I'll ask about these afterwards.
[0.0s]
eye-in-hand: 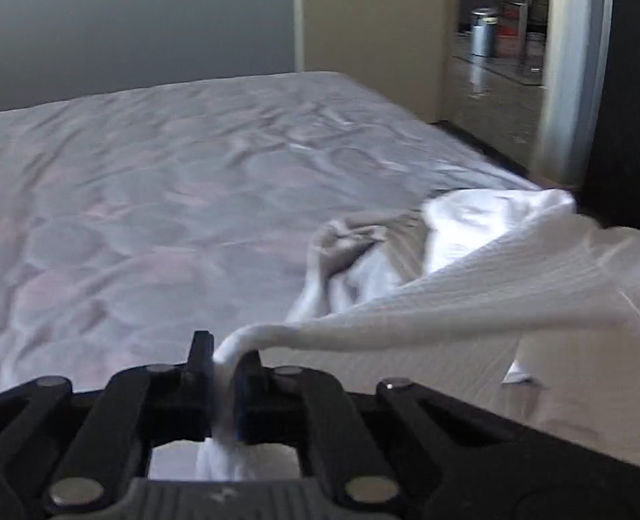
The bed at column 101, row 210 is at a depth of 0.6 metres.
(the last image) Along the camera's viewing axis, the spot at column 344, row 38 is 2.0 metres out.
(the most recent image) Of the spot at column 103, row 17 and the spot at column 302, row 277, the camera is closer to the spot at column 302, row 277.
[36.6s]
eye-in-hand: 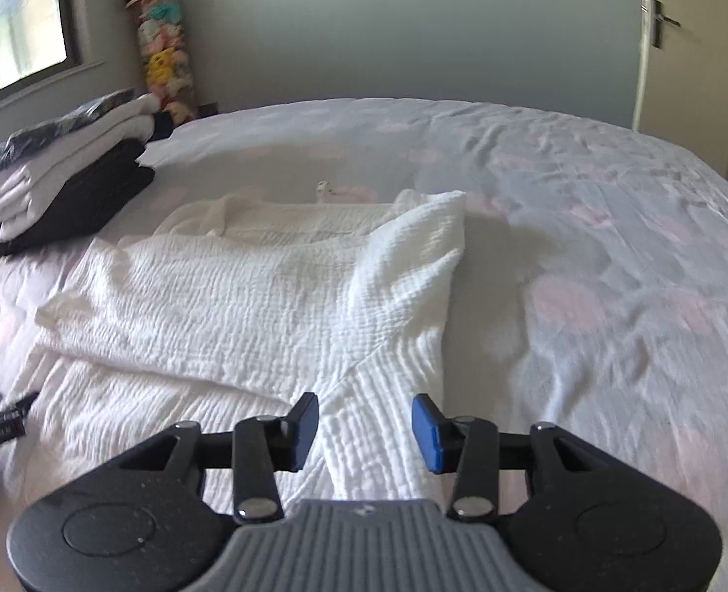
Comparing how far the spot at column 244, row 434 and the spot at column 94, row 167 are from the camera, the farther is the spot at column 94, row 167.
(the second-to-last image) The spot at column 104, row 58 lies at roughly 1.8 metres from the camera.
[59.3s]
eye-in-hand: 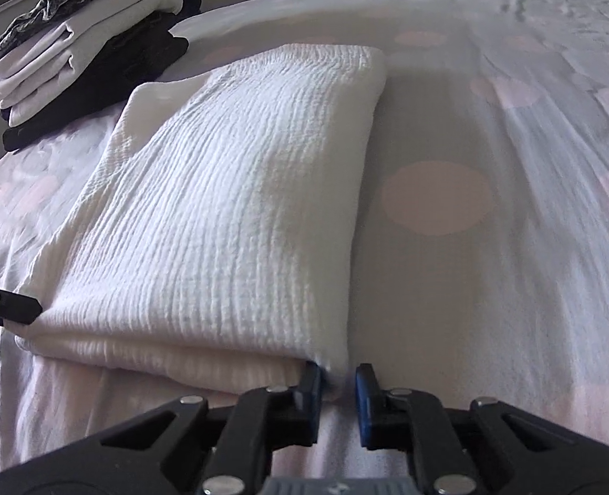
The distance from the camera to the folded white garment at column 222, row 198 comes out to 0.2 metres.
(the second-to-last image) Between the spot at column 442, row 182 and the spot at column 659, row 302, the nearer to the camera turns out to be the spot at column 659, row 302.
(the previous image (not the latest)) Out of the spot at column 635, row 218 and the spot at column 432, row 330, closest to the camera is the spot at column 432, row 330.
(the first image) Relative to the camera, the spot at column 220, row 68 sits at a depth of 2.0 metres.
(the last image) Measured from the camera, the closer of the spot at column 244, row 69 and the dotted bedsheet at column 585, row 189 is the dotted bedsheet at column 585, row 189.
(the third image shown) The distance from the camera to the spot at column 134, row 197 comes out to 0.2 metres.
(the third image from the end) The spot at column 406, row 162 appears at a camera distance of 0.8 metres.
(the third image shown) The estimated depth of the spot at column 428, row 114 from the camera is 0.3 metres.
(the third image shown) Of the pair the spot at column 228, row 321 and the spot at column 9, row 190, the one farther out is the spot at column 9, row 190.
